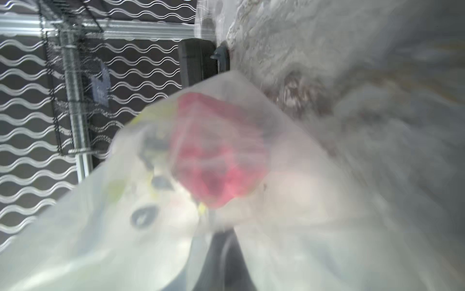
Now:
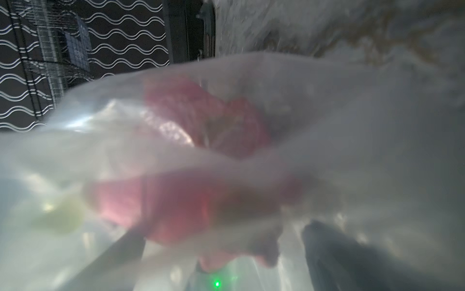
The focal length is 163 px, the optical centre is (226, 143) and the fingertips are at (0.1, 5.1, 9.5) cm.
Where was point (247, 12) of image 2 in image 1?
[265, 55]
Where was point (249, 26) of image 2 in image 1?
[267, 66]
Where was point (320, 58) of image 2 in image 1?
[346, 95]
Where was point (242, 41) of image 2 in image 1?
[261, 78]
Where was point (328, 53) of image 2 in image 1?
[354, 91]
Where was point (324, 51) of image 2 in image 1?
[350, 89]
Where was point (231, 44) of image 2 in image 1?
[248, 80]
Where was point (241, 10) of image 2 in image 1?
[259, 53]
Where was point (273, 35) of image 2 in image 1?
[294, 74]
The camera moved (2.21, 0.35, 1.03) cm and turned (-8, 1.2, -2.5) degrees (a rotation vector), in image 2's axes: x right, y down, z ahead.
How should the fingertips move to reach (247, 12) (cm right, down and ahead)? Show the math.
Same point in image 1: (265, 55)
Lens distortion: small
Corrected for the turn = (265, 55) rotated by (8, -1.2, 2.5) degrees = (269, 26)
Shift in x = 269 - 247 = 22 px
Pixels from centre = 269 - 226 = 43 px
Depth = (focal length * move right - pixels from centre * move ahead) / shift = (163 * 2.21 - 43 * 1.03) / 22 = (360.23 - 44.29) / 22 = 315.94 / 22 = 14.4 cm
Right of the camera ≈ 1.8 cm
Down from the camera ≈ -10.8 cm
From the fingertips = (right, down, depth) - fingertips = (1.8, -10.8, 14.4) - (0.1, 5.1, 9.5) = (1.7, -15.9, 4.9) cm
Would closing now pinch that exact spot? no
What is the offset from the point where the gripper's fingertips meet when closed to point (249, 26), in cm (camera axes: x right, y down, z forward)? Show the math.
Same point in image 1: (267, 66)
Lens distortion: small
Corrected for the turn = (267, 66) rotated by (8, -1.2, 2.5) degrees = (271, 39)
Shift in x = 271 - 249 = 22 px
Pixels from centre = 271 - 226 = 45 px
Depth = (focal length * move right - pixels from centre * move ahead) / shift = (163 * 2.21 - 45 * 1.03) / 22 = (360.23 - 46.35) / 22 = 313.88 / 22 = 14.3 cm
Right of the camera ≈ 2.0 cm
Down from the camera ≈ -9.6 cm
From the fingertips = (right, down, depth) - fingertips = (2.0, -9.6, 14.3) - (0.1, 5.1, 9.5) = (1.9, -14.7, 4.8) cm
Would closing now pinch that exact spot? no
